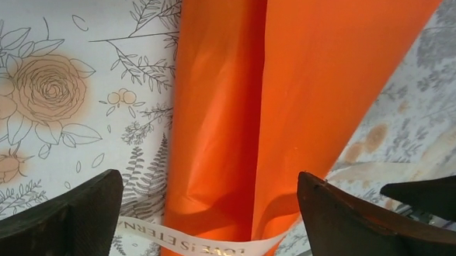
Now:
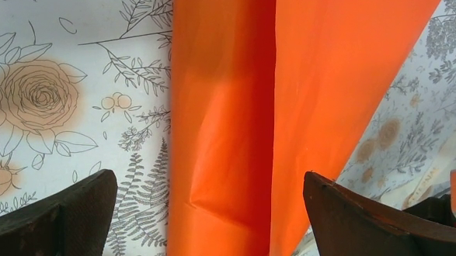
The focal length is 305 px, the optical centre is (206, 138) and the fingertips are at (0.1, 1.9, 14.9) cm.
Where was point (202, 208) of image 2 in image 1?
[198, 201]
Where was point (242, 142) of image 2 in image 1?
[239, 139]
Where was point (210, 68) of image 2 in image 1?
[214, 68]
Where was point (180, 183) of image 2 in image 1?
[178, 177]
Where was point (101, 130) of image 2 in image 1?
[106, 124]
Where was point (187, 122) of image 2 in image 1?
[189, 120]
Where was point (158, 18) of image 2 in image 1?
[166, 19]
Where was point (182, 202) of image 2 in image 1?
[180, 195]
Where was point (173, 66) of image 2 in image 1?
[178, 65]
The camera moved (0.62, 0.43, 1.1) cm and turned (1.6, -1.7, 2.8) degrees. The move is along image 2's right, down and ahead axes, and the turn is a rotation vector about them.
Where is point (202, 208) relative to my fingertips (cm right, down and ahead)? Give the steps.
Same point in image 1: (198, 201)
Lens distortion: small
Without the rotation = (198, 201) rotated by (-1.6, 1.7, -2.8) degrees = (210, 210)
Parallax in x = 210 - 202 = 8 px, too small to triangulate
Depth by eye ≈ 22.3 cm
Right of the camera = (x - centre x) × depth / focal length = (202 - 206) × 22.3 / 305 = -0.3 cm
Down from the camera = (y - centre y) × depth / focal length = (208 - 138) × 22.3 / 305 = 5.1 cm
Offset = (right, down, depth) - fingertips = (-0.3, 5.1, 22.3) - (0.1, 1.9, 14.9) = (-0.4, 3.2, 7.4) cm
Is that point where the fingertips would close? no
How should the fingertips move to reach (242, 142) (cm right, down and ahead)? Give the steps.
Same point in image 1: (239, 139)
Lens distortion: small
Without the rotation = (239, 139) rotated by (-1.6, 1.7, -2.8) degrees = (248, 146)
Parallax in x = 248 - 242 = 6 px, too small to triangulate
Depth by eye ≈ 21.2 cm
Right of the camera = (x - centre x) × depth / focal length = (242 - 206) × 21.2 / 305 = 2.5 cm
Down from the camera = (y - centre y) × depth / focal length = (142 - 138) × 21.2 / 305 = 0.3 cm
Offset = (right, down, depth) - fingertips = (2.5, 0.3, 21.2) - (0.1, 1.9, 14.9) = (2.4, -1.6, 6.3) cm
Is that point where the fingertips would close? no
